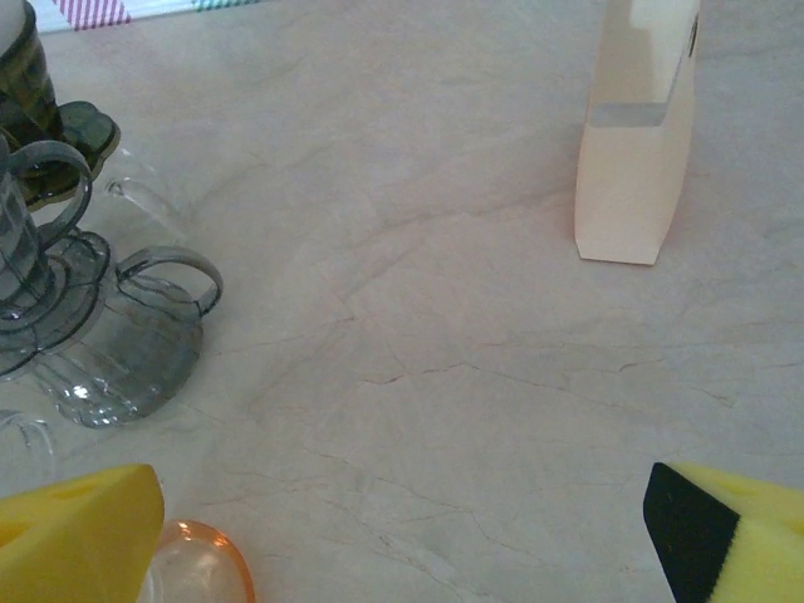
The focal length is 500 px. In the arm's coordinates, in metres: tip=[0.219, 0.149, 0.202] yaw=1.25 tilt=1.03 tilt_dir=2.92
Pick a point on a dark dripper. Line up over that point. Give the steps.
Dark dripper: pixel (38, 126)
Going straight down, the gripper lands at: (467, 565)
Error right in the image ≈ -0.205 m
Error up in the image ≈ 0.204 m
Image right, in the arm's axes = (cos(yaw), sin(yaw)) = (cos(1.25), sin(1.25)) = (0.315, 0.949)
Image up, in the arm's axes = (-sin(yaw), cos(yaw)) = (-0.949, 0.315)
Move = error right × image right + error up × image up = -0.205 × (0.315, 0.949) + 0.204 × (-0.949, 0.315) = (-0.258, -0.130) m
Goal = tip + move = (0.219, 0.149) + (-0.258, -0.130) = (-0.039, 0.019) m
Length of the move = √((-0.258)² + (-0.130)²) = 0.289 m
Already lined up (within 0.02 m)? 0.289 ≥ 0.02, so no
